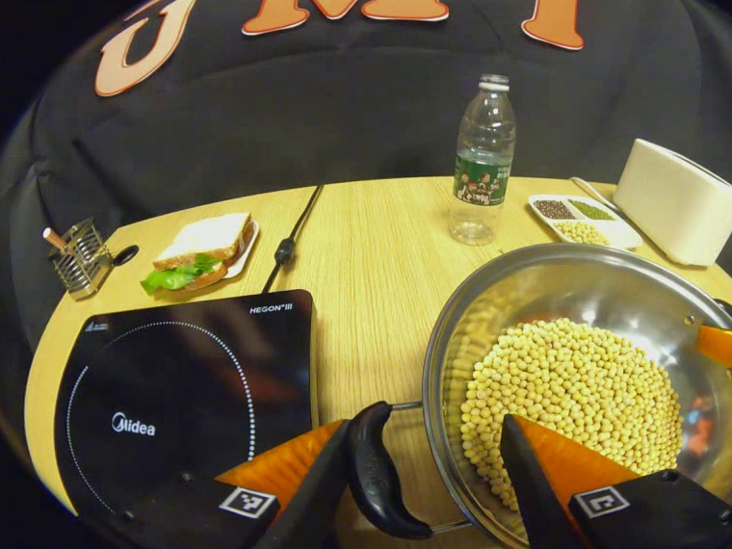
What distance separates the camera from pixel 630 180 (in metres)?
0.370

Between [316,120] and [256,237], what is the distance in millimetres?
283

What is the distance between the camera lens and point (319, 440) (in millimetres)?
116

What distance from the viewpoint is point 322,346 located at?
257 mm

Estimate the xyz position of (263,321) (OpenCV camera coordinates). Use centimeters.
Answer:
(-7.5, 3.7, 21.3)

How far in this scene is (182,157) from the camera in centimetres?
52.3

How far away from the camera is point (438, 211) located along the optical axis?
444mm

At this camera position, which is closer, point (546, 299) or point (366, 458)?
point (366, 458)

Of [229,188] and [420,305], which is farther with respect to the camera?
[229,188]

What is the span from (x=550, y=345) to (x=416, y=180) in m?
0.443

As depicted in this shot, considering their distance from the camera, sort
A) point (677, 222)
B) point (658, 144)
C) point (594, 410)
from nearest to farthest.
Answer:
point (594, 410) → point (677, 222) → point (658, 144)

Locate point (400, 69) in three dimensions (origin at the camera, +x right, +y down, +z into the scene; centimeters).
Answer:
(3.7, -42.0, 43.9)

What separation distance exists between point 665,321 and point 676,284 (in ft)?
0.133

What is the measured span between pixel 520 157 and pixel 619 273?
486 millimetres

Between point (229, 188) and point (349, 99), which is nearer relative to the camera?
point (349, 99)

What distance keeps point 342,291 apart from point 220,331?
5.43 inches

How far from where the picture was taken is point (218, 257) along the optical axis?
0.320 metres

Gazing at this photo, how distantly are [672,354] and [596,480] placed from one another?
222 mm

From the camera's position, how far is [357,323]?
275mm

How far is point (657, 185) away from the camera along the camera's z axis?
0.299 meters

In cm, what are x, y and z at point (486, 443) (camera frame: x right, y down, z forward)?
(7.0, 11.9, 15.3)

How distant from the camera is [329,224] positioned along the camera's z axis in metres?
0.429

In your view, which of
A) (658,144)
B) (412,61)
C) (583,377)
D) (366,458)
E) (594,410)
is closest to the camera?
(366,458)
